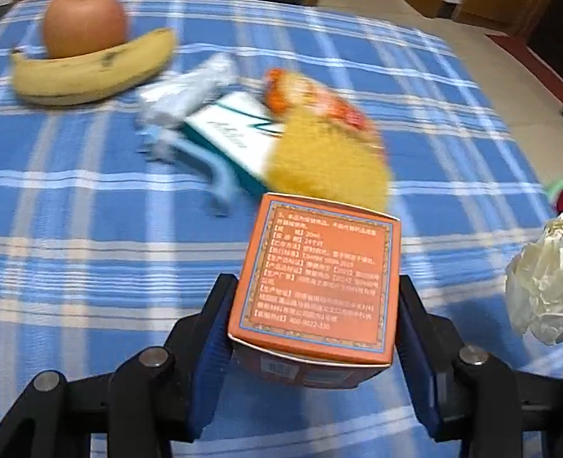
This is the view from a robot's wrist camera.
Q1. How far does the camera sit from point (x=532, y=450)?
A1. 17 centimetres

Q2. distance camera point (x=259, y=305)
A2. 10 centimetres

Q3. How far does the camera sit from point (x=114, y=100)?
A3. 25 centimetres

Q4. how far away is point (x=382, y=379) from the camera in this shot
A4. 18 centimetres

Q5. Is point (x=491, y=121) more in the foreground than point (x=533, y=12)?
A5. yes

